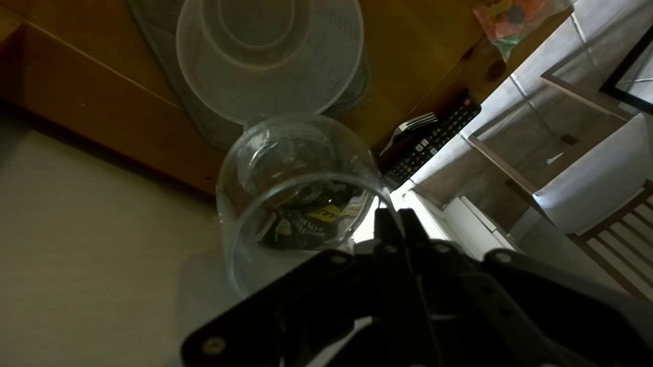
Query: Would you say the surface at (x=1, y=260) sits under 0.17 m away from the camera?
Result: No
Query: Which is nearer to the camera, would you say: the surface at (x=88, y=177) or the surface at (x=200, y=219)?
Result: The closer one is the surface at (x=88, y=177).
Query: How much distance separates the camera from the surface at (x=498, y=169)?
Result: The depth is 1.761 m.
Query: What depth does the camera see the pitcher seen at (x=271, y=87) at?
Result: Its depth is about 0.374 m.
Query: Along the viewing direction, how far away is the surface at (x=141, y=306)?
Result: Depth: 0.347 m.
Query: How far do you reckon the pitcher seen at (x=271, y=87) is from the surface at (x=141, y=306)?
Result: ~0.242 m
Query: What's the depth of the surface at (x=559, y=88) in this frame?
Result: Close to 1.486 m.
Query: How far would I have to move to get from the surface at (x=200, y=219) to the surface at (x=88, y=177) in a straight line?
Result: About 0.134 m, straight-line.
